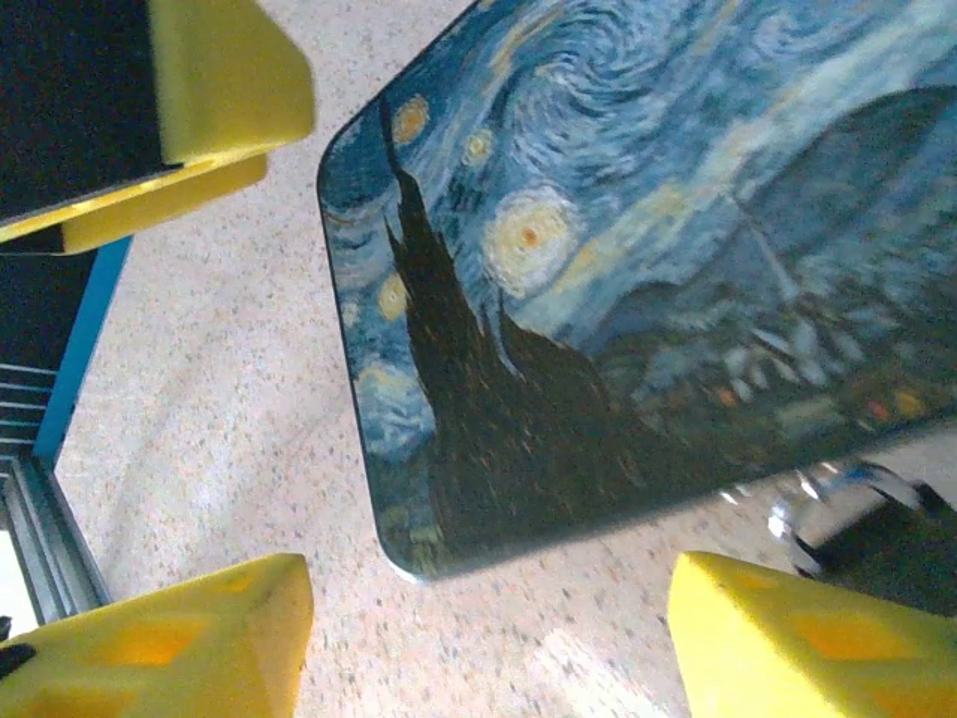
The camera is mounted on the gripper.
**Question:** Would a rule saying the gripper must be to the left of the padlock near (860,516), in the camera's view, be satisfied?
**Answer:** yes

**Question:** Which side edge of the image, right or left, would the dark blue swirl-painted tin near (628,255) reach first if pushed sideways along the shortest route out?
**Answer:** right

